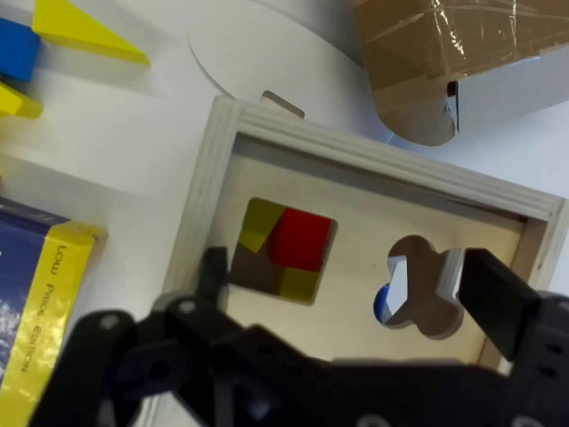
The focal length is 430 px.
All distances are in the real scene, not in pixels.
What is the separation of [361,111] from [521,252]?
0.461 feet

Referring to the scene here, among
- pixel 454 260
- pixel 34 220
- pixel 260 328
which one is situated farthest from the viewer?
pixel 34 220

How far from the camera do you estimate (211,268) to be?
138 mm

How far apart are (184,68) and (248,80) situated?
0.132ft

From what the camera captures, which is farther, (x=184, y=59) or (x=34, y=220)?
(x=184, y=59)

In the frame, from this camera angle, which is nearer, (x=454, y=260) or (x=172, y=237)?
(x=454, y=260)

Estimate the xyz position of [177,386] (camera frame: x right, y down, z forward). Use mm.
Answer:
(-29, 47, 115)

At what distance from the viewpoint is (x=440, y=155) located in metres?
0.30

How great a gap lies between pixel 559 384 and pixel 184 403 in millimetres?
84

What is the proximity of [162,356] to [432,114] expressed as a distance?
20.4 centimetres

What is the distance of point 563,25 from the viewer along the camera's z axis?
0.859 feet

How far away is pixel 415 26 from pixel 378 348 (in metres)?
0.17

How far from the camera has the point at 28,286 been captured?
0.738 ft

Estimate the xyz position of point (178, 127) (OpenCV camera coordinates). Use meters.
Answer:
(-0.067, -0.054, 0.272)

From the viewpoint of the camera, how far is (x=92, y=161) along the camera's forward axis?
0.27 meters

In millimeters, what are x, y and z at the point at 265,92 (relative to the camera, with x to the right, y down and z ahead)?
(-12, -77, 276)

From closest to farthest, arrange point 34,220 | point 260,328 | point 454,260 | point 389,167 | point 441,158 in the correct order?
point 260,328 → point 389,167 → point 454,260 → point 34,220 → point 441,158

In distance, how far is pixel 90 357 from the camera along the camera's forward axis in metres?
0.09

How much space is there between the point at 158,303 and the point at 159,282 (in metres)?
0.16

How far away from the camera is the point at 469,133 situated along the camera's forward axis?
0.995 ft

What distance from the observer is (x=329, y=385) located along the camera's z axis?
0.263 ft

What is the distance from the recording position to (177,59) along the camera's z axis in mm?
266

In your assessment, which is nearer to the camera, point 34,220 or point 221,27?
point 34,220
